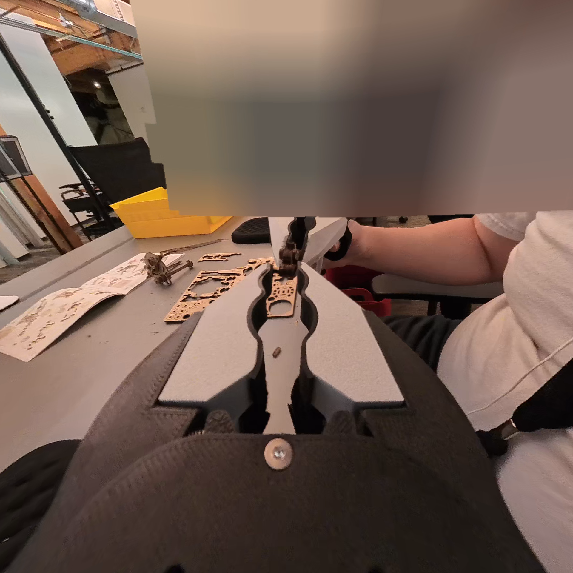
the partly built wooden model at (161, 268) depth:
41.5 cm
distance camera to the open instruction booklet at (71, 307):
38.0 cm
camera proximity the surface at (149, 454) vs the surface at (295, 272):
The surface at (149, 454)
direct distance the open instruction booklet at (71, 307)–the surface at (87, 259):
31.0 cm
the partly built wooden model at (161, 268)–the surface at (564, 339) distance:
48.6 cm
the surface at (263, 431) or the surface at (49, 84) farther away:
The surface at (49, 84)
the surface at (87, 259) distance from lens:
61.7 cm
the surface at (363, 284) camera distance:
136.1 cm
